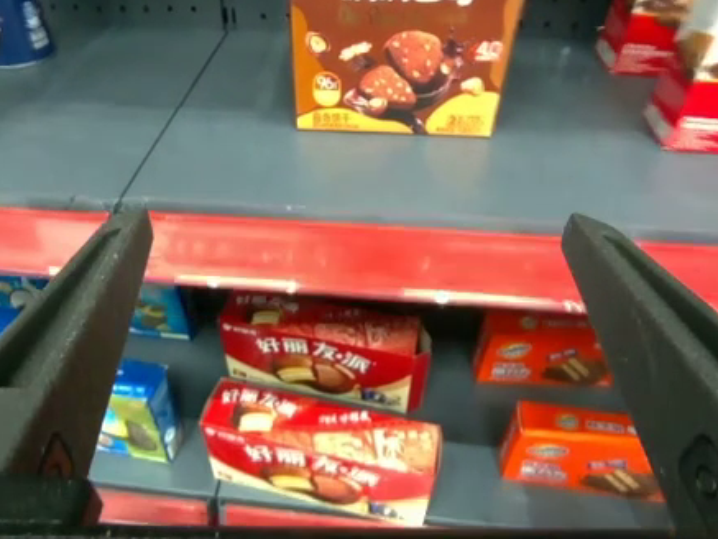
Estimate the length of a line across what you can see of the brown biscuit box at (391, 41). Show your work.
True size ≈ 13.3 cm
Edges: (293, 41), (513, 41)
Apparent size = 513 - 293 = 220 px
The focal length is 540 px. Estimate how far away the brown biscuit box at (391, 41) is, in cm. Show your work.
Distance from the camera = focal length * true size / apparent size = 540 * 13.3 / 220 = 32.6 cm
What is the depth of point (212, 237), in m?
0.31
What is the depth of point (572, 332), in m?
0.64
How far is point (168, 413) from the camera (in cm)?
58.3
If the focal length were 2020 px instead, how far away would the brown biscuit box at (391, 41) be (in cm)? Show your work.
Distance from the camera = focal length * true size / apparent size = 2020 * 13.3 / 220 = 122.1 cm
